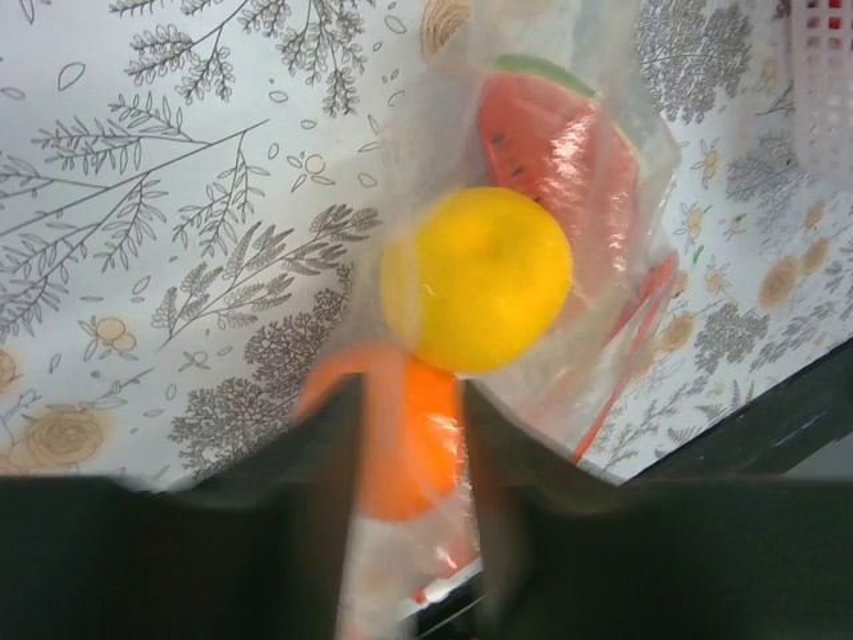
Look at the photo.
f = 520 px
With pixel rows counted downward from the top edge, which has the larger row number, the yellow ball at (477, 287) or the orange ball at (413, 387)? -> the orange ball
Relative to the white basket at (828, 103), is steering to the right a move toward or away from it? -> toward
